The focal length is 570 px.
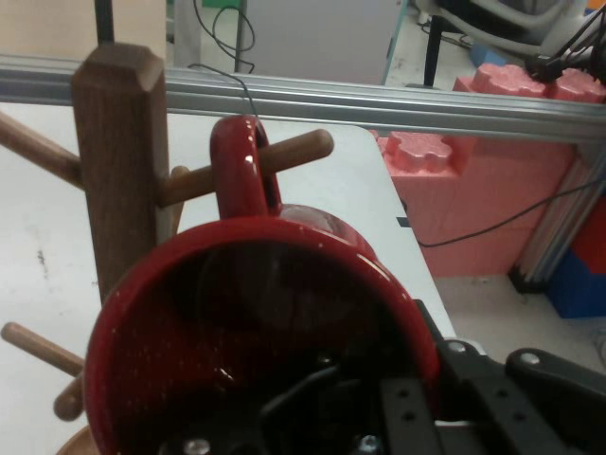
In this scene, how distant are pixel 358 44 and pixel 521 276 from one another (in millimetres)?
695

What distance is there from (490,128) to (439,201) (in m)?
0.229

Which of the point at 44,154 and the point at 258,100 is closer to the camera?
the point at 44,154

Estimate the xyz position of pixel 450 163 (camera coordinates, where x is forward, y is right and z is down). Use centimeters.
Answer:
(119.8, 30.6, -13.2)

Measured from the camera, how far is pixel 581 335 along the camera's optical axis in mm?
1334

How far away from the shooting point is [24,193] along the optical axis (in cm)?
59.5

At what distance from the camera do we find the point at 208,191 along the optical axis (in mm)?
185

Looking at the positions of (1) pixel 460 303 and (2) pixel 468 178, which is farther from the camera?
(1) pixel 460 303

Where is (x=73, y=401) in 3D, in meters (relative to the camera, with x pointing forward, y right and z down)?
(0.177, -0.070, 0.053)

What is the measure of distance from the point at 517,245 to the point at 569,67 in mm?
411

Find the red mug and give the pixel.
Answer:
[255, 350]

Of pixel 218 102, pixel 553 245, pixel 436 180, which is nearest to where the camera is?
pixel 218 102

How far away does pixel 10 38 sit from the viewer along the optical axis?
90.9 cm

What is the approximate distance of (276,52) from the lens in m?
1.105

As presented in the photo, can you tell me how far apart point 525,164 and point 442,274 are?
34.3 cm

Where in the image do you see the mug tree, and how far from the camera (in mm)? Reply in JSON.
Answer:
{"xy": [117, 161], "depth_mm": 175}

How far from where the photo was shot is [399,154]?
1168mm

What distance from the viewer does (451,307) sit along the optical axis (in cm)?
134.2

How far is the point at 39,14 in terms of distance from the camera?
89.7 centimetres
